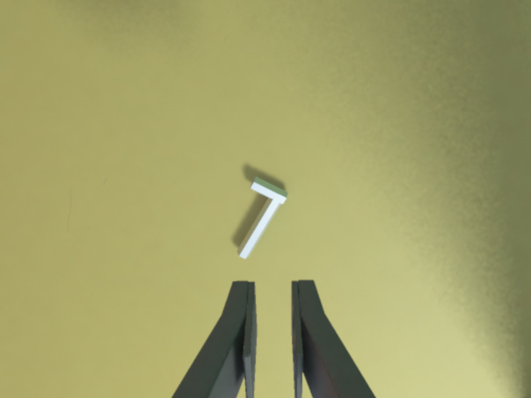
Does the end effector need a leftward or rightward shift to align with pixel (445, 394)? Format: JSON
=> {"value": "right"}
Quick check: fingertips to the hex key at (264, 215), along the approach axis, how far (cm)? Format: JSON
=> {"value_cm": 7.0}
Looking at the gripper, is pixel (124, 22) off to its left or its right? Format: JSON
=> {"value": "left"}
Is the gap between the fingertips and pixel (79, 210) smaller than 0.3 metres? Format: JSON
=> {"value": true}
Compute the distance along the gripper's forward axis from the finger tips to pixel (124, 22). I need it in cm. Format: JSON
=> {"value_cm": 7.7}
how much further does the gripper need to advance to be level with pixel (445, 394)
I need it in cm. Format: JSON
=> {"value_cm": 7.4}
